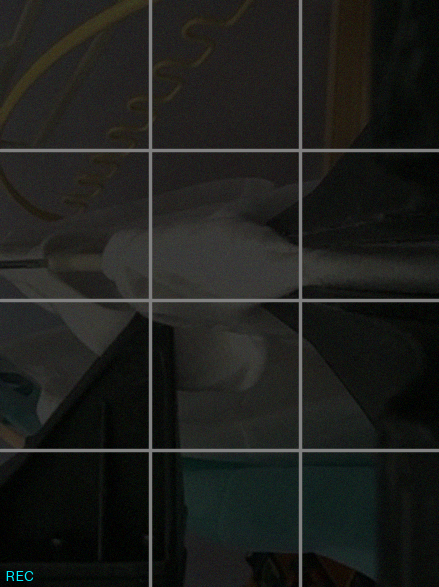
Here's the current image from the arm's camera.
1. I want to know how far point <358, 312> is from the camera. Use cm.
8.8 centimeters
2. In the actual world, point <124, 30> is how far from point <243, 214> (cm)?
65.3 centimeters
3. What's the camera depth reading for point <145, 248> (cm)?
15.4 centimeters
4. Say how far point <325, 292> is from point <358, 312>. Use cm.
2.0 centimeters
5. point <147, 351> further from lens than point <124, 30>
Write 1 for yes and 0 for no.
0
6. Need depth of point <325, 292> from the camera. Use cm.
10.8 centimeters
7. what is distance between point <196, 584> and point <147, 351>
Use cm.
98.5 centimeters
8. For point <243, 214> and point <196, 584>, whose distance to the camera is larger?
point <196, 584>
